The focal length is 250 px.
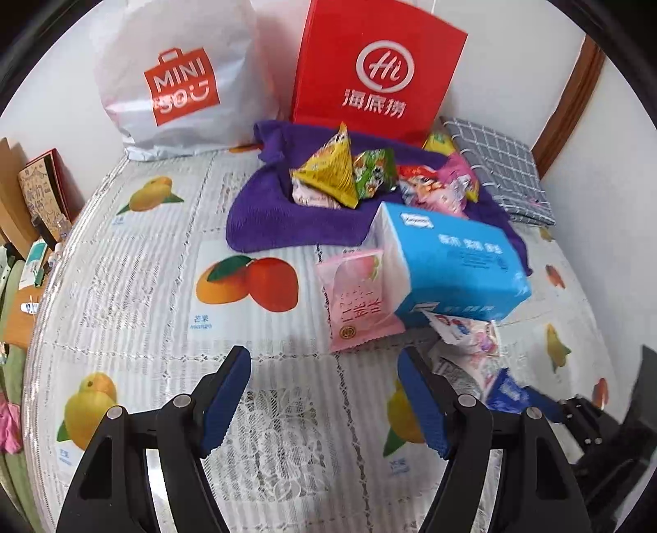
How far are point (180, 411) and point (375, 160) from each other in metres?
0.27

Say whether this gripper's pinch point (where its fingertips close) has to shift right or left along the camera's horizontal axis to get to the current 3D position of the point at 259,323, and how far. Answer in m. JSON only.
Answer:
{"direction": "left", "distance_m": 0.045}

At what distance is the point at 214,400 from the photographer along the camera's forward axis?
0.238 feet

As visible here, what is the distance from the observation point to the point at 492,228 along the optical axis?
0.707 feet

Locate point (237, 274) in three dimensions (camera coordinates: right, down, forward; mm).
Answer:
(-69, -8, 195)

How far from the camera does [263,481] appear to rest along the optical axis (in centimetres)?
11.6

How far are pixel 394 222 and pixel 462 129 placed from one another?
40.0cm

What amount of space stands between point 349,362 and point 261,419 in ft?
0.24

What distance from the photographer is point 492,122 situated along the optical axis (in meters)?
0.41

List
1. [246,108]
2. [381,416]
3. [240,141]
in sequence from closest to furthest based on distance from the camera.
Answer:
[381,416], [246,108], [240,141]

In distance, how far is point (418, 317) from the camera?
18.3cm

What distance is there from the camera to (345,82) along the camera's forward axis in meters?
0.26

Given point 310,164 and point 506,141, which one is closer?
point 310,164

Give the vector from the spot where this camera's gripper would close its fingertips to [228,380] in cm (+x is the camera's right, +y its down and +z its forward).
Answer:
(-3.5, 0.1, -4.4)

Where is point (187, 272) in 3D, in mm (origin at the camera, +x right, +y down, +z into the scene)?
(-112, -11, 188)

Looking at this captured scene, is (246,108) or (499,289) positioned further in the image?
(246,108)

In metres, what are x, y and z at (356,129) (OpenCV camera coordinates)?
(0.051, -0.237, 0.331)

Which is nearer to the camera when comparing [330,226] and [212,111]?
[330,226]

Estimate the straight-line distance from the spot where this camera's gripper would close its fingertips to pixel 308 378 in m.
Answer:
0.04

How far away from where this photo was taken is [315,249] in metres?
0.23

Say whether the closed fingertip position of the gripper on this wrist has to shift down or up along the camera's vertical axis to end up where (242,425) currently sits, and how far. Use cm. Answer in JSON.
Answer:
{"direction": "down", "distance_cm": 5.4}

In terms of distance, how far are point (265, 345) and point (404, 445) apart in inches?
4.75

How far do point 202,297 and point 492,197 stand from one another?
1.432 ft

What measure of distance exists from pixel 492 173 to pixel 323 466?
0.52m

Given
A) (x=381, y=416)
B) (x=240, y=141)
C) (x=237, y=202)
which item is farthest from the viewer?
(x=240, y=141)

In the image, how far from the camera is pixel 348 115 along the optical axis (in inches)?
12.24

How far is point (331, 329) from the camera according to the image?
0.19 m
